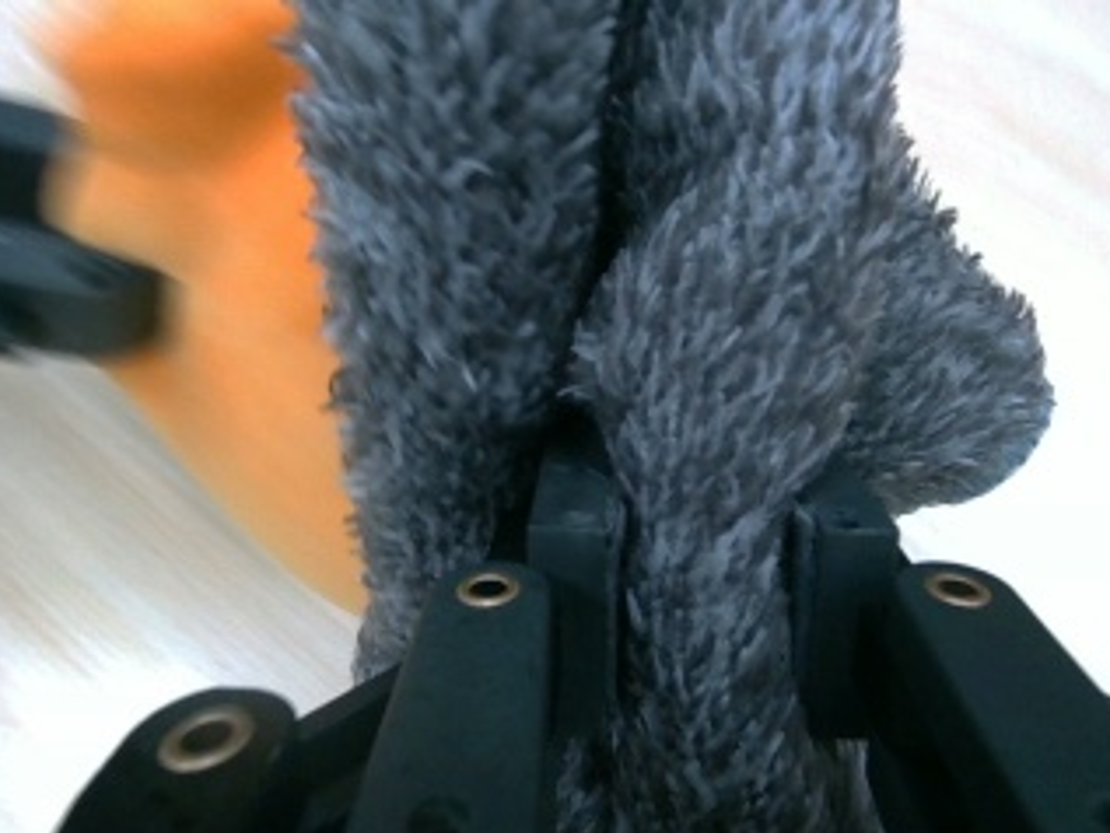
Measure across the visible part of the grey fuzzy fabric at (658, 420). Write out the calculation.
True span: about 8.8 cm
Endpoints: (344, 420), (1048, 420)
Apparent span = 1048 - 344 = 704 px
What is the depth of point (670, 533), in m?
0.075
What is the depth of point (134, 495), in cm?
19.7
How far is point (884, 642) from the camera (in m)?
0.070
